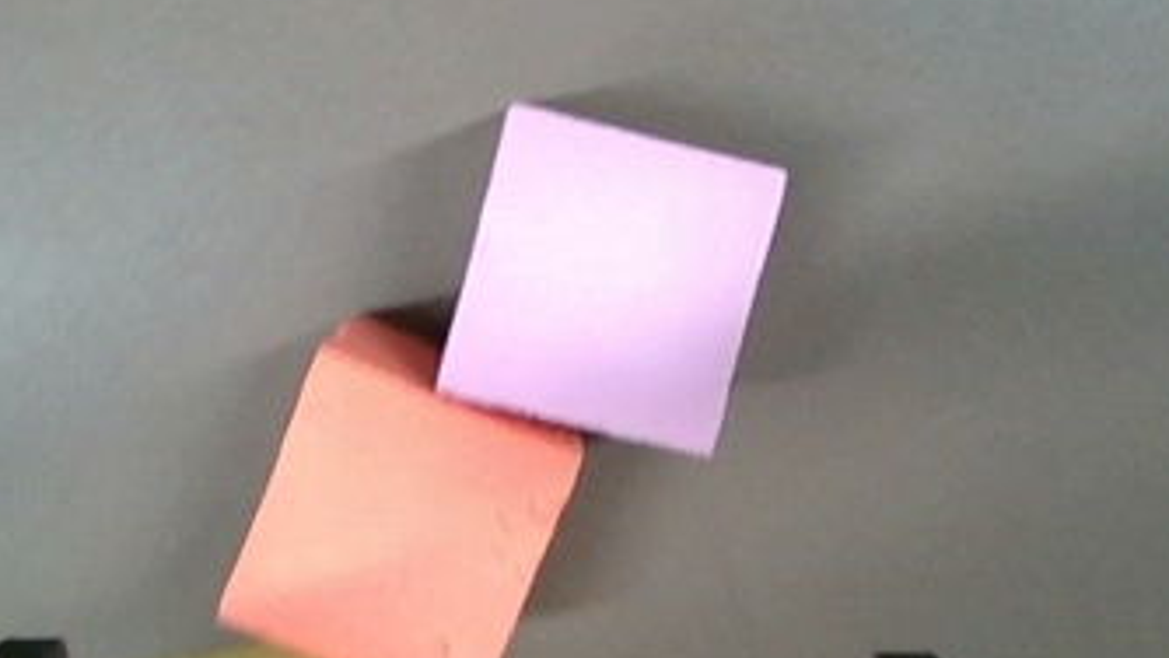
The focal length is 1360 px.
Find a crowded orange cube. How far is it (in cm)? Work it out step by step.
Location: (404, 516)
Endpoints: (279, 457), (541, 565)
Span in the image = √((541 − 279)² + (565 − 457)²) = 283 px
True span ≈ 5.9 cm
Depth = focal length × true span / span in the image = 1360 × 5.9 / 283 = 28.4 cm
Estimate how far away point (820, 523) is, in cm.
34.5
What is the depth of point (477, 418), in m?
0.28
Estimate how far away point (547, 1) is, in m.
0.34
